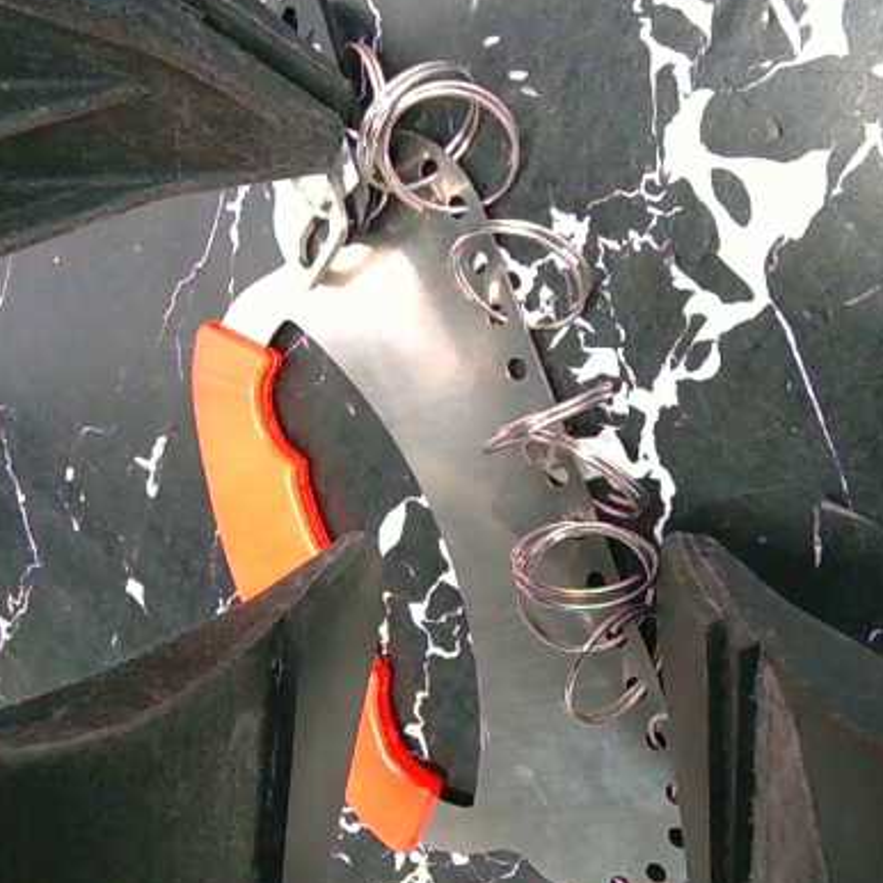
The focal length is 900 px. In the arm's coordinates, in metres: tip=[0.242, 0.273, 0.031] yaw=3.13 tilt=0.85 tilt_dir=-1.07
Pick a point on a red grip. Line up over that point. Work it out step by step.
Red grip: pixel (257, 474)
Spot straight below the gripper: (557, 530)
Error right in the picture ~ -0.069 m
Error up in the picture ~ 0.004 m
Picture right, in the arm's axes = (cos(yaw), sin(yaw)) = (cos(3.13), sin(3.13)) = (-1.000, 0.012)
Picture up, in the arm's axes = (-sin(yaw), cos(yaw)) = (-0.012, -1.000)
Move = error right * picture right + error up * picture up = -0.069 * (-1.000, 0.012) + 0.004 * (-0.012, -1.000) = (0.069, -0.005) m
Target = tip + move = (0.242, 0.273) + (0.069, -0.005) = (0.311, 0.268) m
Distance to move = sqrt(0.069**2 + (-0.005)**2) = 0.069 m
Lined up before moving (within 0.02 m)? 0.069 >= 0.02, so no
